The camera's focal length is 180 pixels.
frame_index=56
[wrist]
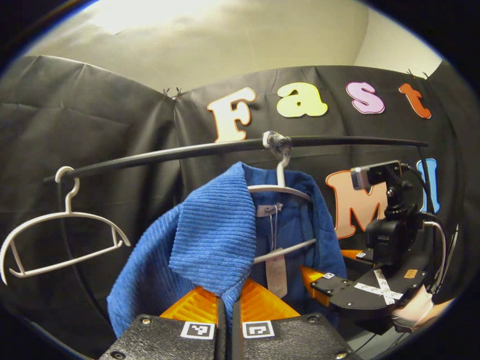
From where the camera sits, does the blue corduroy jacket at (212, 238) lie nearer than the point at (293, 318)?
No
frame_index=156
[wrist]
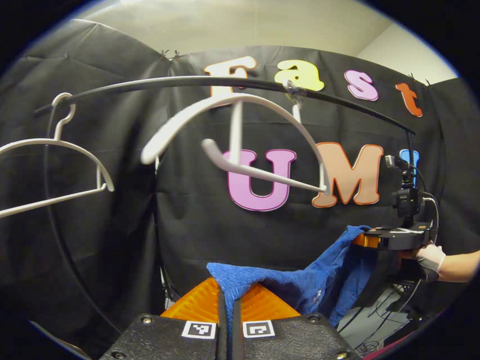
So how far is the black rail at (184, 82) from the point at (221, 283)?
Approx. 0.256 m
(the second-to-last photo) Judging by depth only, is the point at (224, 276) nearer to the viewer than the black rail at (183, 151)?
Yes
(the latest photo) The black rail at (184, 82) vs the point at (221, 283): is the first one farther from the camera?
Yes
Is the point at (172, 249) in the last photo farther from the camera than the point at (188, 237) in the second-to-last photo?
Yes
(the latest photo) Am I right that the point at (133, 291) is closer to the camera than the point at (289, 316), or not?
No
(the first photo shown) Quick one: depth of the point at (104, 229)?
Approx. 0.468 m
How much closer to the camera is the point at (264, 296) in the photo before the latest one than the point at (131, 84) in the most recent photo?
0.087 m
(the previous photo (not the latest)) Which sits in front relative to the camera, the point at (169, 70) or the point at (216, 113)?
The point at (216, 113)
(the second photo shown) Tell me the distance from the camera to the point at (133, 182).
Approx. 0.647 m
